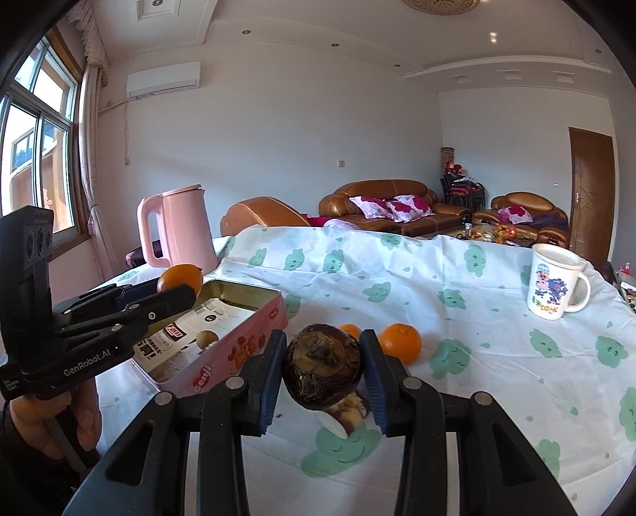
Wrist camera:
Relative to the camera, is the point at <266, 89> nearer than the point at <268, 220>? Return a boolean. -> False
Can you tell me which is farther away, the bench at <497, 377> or the dark wrinkled fruit at <323, 365>? -> The bench.
Compared with the point at <207, 253>, is the point at <421, 215> closer to the camera? Return a boolean. -> False
Tell me the distance from the viewpoint to the point at <447, 121>. -> 3.60 m.
Which is closer: the point at <393, 433>, the point at <477, 182>? -> The point at <393, 433>.
how far is it the point at <393, 433> to the point at <447, 121> -> 5.25 m.
